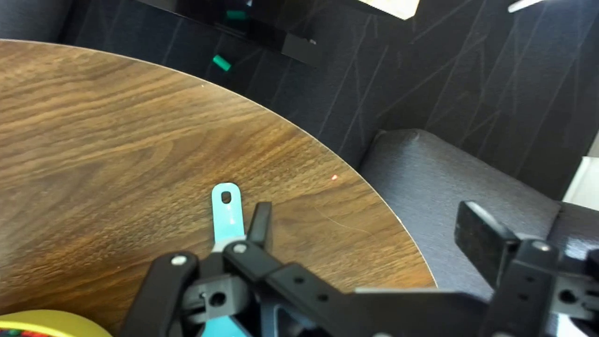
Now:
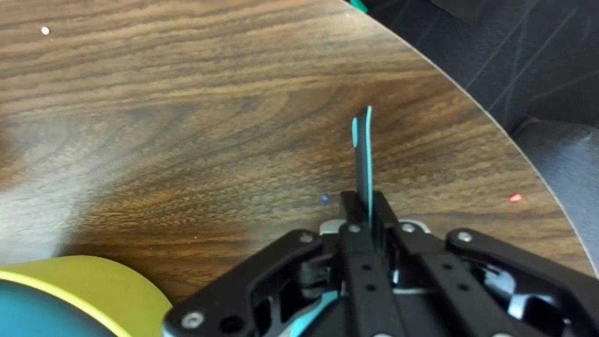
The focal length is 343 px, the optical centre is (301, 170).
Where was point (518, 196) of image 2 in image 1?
[335, 176]
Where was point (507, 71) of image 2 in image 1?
[353, 98]
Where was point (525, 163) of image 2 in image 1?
[333, 155]
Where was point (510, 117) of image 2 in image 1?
[366, 132]
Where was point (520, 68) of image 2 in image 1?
[362, 94]
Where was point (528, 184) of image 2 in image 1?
[338, 167]
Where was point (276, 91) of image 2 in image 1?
[163, 141]
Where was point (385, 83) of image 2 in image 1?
[237, 123]
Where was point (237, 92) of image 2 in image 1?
[133, 147]
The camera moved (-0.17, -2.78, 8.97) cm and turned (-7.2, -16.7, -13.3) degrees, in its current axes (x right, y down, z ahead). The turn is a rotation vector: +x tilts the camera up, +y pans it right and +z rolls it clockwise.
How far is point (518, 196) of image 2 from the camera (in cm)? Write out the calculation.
In image 1: (335, 176)
Lens distortion: small
Corrected for the turn = (335, 176) rotated by (7.2, 16.7, 13.3) degrees = (444, 152)
Disparity in x = 444 - 518 = -74 px
Pixels from centre = 444 - 301 = 143 px
Depth = (focal length * move right - pixels from centre * move ahead) / disparity = (343 * (-0.17) - 143 * 8.97) / (-74) = (-58.31 - 1282.71) / (-74) = -1341.02 / (-74) = 18.1 cm
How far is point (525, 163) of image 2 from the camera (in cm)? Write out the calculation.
In image 1: (333, 155)
Lens distortion: small
Corrected for the turn = (333, 155) rotated by (7.2, 16.7, 13.3) degrees = (448, 129)
Disparity in x = 448 - 525 = -77 px
Pixels from centre = 448 - 301 = 147 px
Depth = (focal length * move right - pixels from centre * move ahead) / disparity = (343 * (-0.17) - 147 * 8.97) / (-77) = (-58.31 - 1318.59) / (-77) = -1376.9 / (-77) = 17.9 cm
